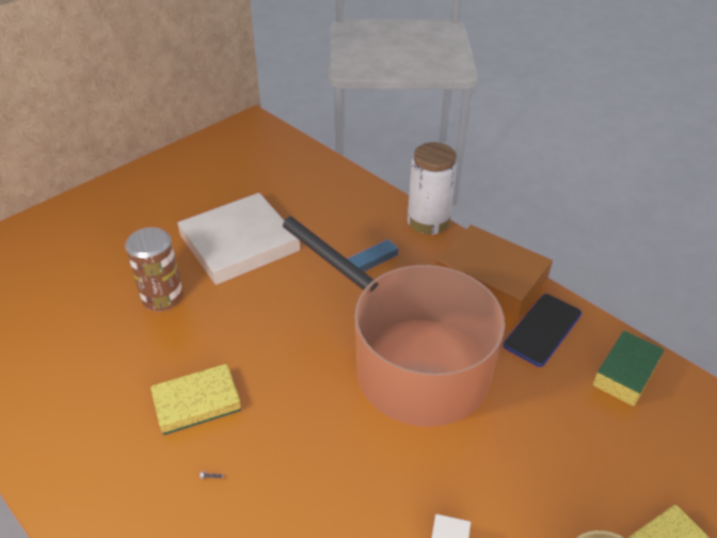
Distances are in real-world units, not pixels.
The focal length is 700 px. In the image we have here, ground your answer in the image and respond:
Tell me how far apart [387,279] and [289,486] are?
314 millimetres

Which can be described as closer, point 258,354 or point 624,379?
point 624,379

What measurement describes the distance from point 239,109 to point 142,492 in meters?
0.907

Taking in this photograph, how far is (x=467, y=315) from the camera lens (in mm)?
1033

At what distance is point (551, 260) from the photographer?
1.127 metres

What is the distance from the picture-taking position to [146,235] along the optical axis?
104.2 centimetres

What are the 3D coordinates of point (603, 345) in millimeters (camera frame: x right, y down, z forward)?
(369, 115, 1051)

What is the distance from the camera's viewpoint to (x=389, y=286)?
39.94 inches

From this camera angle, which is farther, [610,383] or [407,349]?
[407,349]

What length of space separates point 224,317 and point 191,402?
181 mm

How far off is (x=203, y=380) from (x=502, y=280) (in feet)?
1.567

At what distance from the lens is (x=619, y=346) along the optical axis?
1.004m

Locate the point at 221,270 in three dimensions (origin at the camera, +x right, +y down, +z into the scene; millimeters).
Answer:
(-221, 3, 1127)

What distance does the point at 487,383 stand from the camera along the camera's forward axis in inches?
37.21

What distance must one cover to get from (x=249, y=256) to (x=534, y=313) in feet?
1.526

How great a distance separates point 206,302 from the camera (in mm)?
1111

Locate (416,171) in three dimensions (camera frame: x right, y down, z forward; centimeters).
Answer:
(9.6, -16.1, 115.4)

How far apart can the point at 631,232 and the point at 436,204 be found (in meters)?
1.297

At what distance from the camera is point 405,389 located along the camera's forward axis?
2.933ft

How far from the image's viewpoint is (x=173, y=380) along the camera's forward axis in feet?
3.174
